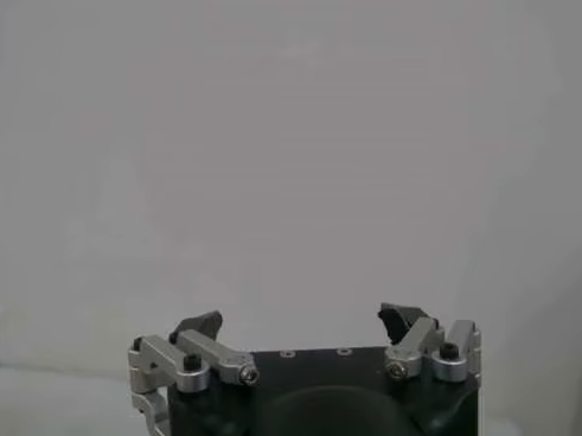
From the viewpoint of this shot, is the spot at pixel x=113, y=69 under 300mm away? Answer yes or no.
No
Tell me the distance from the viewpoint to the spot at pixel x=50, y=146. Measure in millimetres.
Approximately 538mm
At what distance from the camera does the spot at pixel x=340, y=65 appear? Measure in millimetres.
Approximately 482mm
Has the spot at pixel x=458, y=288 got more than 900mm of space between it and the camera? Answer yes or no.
No
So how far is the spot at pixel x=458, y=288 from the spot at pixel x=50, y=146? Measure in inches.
Approximately 22.9in
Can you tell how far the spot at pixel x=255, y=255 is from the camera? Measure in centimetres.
Approximately 52.0cm
